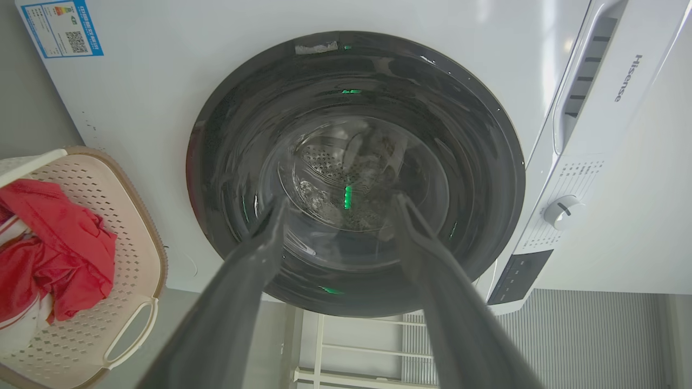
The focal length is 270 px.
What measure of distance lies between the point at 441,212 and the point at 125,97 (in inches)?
20.85

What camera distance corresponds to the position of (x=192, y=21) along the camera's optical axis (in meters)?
0.33

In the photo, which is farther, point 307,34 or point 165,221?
point 165,221

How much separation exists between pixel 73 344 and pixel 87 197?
22.8 cm

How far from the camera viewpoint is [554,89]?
33.7 cm

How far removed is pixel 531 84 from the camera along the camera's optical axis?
333 mm

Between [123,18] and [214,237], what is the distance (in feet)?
1.13

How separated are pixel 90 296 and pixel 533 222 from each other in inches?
29.45

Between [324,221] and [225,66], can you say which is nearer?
[225,66]

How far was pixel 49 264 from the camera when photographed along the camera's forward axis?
35.3cm

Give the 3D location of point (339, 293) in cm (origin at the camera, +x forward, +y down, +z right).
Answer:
(51.5, 21.1, -1.1)

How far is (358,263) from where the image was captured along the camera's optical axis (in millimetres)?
524

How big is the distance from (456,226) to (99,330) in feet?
1.98

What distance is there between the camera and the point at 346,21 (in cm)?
31.0

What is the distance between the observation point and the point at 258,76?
32.0 centimetres

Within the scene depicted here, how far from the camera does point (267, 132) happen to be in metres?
0.37

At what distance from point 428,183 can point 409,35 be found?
8.45 inches

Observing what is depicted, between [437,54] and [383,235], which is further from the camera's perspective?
[383,235]

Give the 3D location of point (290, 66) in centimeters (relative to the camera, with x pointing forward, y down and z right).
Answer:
(31.2, -14.0, -6.5)

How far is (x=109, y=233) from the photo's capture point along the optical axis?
443 millimetres

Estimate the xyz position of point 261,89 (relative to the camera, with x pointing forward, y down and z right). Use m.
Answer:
(0.330, -0.119, -0.104)
